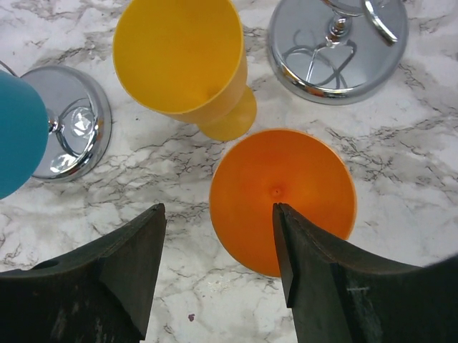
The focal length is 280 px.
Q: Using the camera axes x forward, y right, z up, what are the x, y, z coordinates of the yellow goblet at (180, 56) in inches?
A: (8.3, -1.5, 3.5)
